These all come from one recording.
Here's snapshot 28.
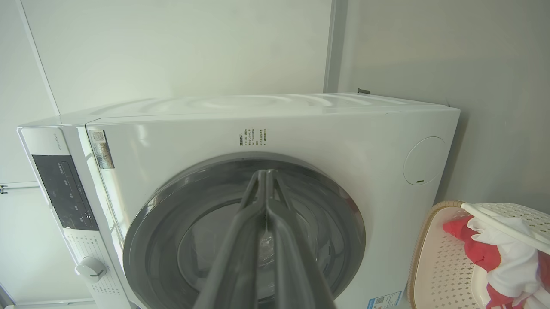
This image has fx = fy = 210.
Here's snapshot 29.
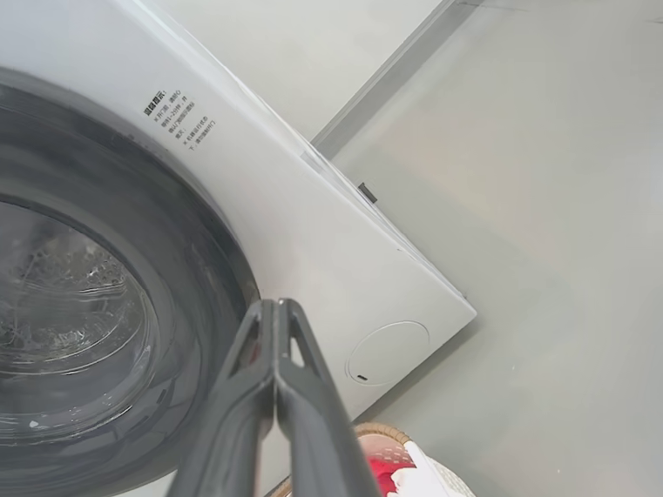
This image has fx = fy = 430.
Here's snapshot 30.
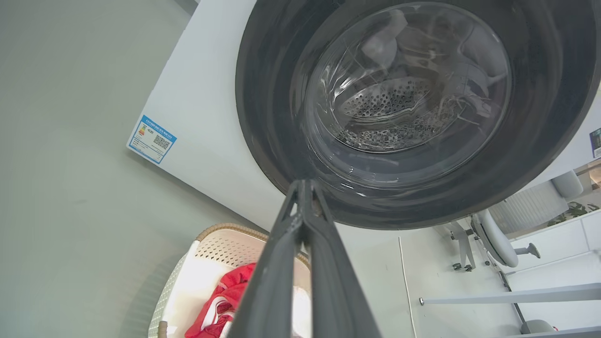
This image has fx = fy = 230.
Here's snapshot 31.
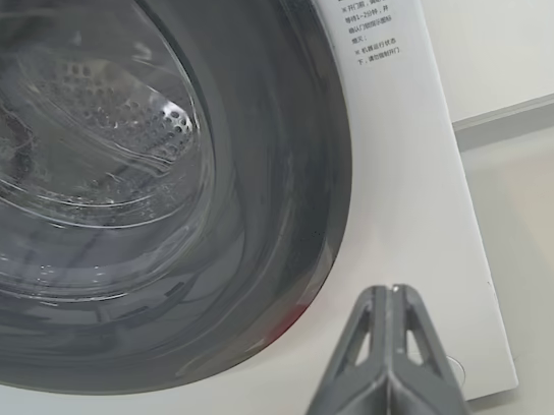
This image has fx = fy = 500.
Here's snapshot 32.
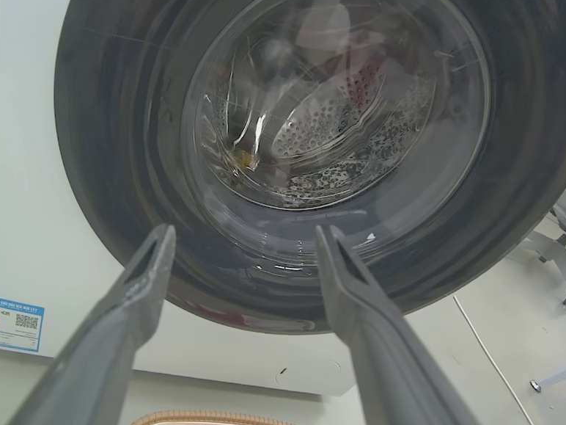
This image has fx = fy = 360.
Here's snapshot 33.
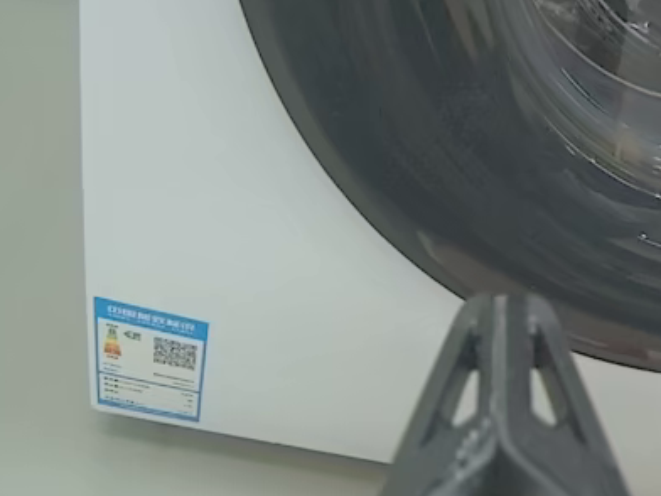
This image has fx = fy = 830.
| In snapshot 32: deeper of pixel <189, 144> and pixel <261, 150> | pixel <261, 150> |
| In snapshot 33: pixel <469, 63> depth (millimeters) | 405 |
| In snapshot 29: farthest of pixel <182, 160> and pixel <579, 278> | pixel <579, 278> |
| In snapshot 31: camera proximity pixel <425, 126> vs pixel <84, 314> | pixel <425, 126> |
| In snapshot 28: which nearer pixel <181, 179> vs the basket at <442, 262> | pixel <181, 179> |
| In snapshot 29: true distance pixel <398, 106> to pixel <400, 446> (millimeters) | 858 |
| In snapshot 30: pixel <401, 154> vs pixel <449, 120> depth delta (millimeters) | 60 |
